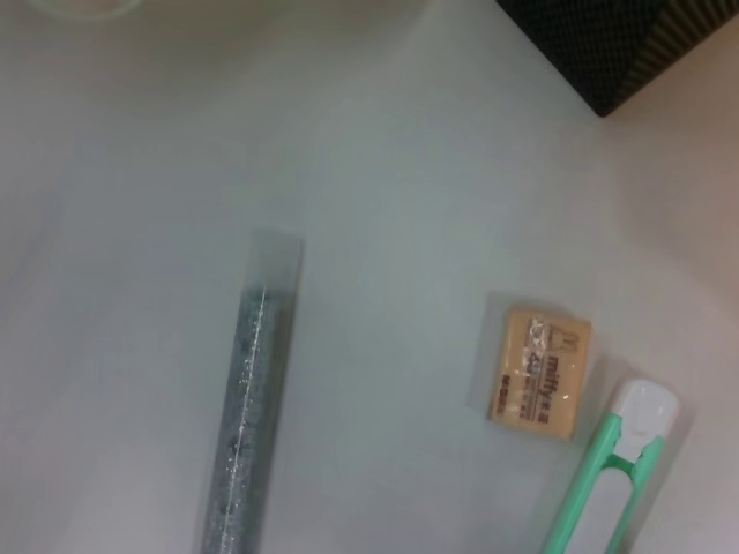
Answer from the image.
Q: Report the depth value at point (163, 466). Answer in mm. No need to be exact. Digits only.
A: 204
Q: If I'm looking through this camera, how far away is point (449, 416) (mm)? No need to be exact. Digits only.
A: 197
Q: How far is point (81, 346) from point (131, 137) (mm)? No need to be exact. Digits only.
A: 67
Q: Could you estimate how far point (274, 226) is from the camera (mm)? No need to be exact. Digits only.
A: 212
